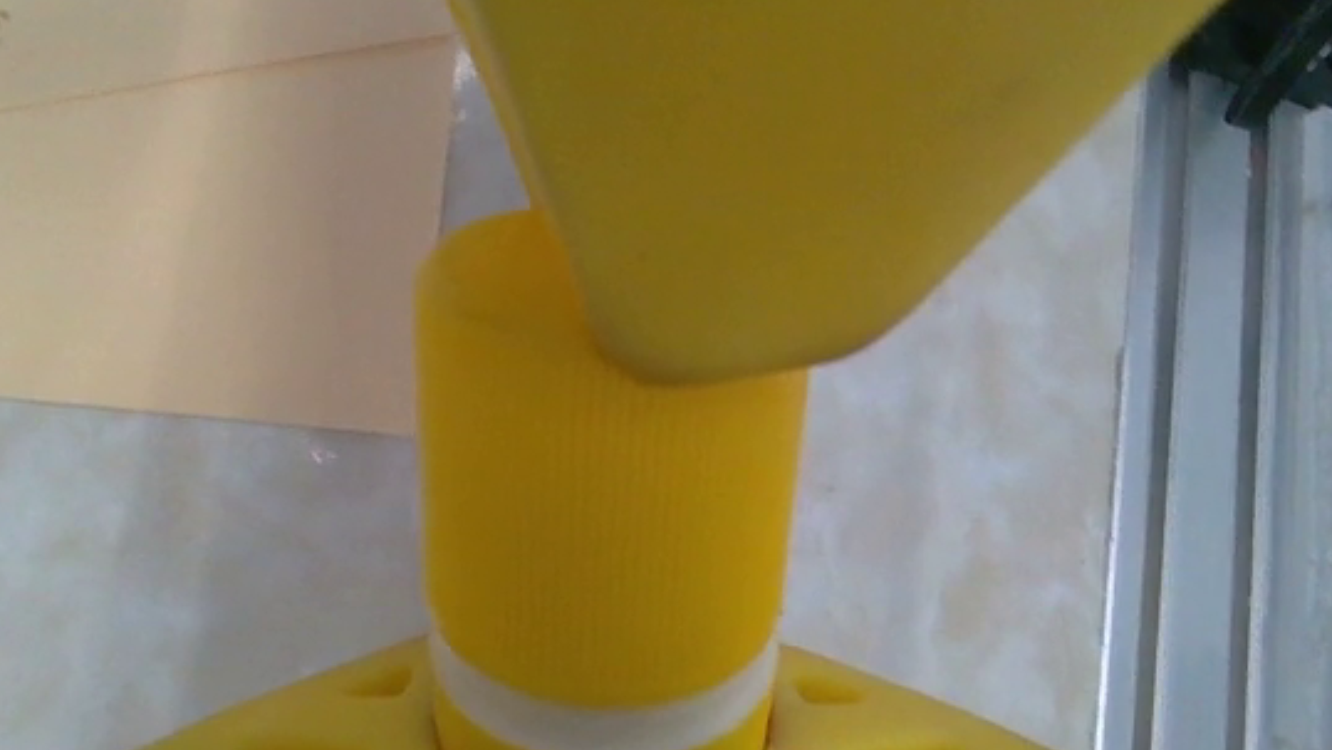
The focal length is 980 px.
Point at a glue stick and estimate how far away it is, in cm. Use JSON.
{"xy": [605, 550], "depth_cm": 5.3}
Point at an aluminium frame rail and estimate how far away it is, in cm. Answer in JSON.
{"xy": [1239, 481], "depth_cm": 26.5}
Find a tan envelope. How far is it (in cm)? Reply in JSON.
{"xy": [112, 204], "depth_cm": 20.3}
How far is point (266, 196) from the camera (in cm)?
21.1
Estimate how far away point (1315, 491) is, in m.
0.271
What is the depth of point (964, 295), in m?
0.253
